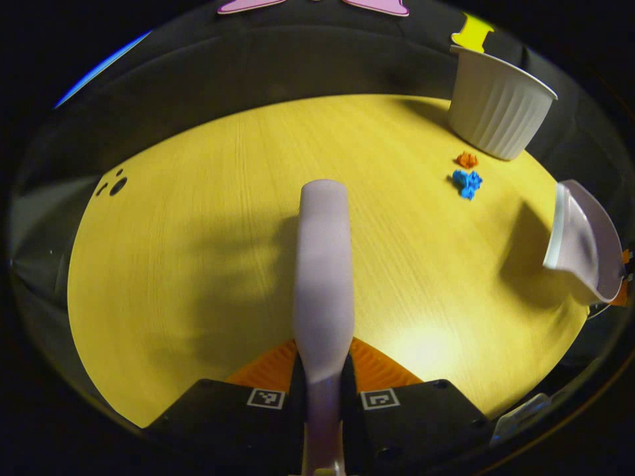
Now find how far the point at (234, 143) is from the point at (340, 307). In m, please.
0.321
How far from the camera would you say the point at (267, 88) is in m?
0.311
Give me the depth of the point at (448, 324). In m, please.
0.154
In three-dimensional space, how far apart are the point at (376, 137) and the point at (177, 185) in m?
0.313
